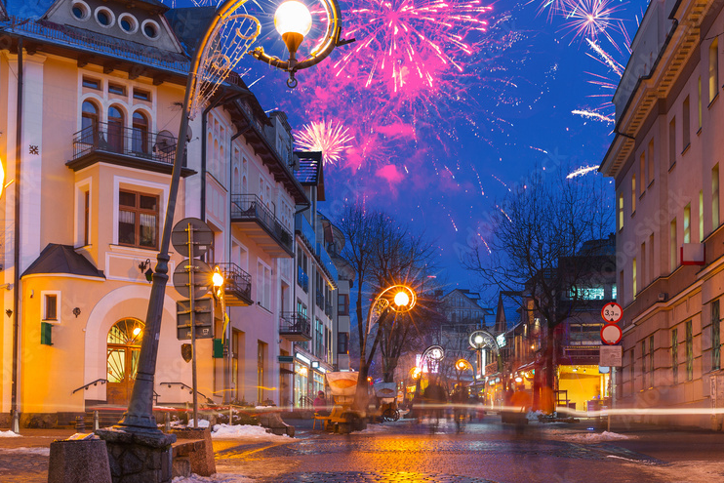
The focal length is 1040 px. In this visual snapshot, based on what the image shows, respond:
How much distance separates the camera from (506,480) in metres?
13.4

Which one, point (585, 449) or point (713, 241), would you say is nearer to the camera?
point (585, 449)

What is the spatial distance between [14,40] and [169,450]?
2485 centimetres

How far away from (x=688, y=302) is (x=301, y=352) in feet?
101

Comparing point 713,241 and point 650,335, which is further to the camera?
point 650,335

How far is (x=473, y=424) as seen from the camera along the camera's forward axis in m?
39.6

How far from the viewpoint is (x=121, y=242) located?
114 ft

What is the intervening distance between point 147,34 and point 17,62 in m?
4.65

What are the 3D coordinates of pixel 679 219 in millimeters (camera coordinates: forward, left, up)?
(34573, -10675, 753)

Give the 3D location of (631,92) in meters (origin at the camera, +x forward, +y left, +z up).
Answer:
(44.07, -11.55, 6.39)

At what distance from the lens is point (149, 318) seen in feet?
41.8

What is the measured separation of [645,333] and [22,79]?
2495cm

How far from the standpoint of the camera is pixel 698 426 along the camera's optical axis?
30874 millimetres

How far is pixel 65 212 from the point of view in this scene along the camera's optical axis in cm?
3461

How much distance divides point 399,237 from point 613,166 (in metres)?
13.3

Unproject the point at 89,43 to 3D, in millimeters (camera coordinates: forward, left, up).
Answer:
(34167, 8883, 6459)

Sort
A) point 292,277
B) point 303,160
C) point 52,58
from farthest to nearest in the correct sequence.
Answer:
point 303,160 → point 292,277 → point 52,58

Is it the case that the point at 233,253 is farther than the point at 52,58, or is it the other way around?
the point at 233,253

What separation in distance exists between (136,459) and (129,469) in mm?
130

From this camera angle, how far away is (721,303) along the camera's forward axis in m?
27.6

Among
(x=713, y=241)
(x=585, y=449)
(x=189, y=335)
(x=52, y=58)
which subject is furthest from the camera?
(x=52, y=58)

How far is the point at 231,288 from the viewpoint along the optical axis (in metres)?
39.0

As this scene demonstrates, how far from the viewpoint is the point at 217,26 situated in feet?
43.8
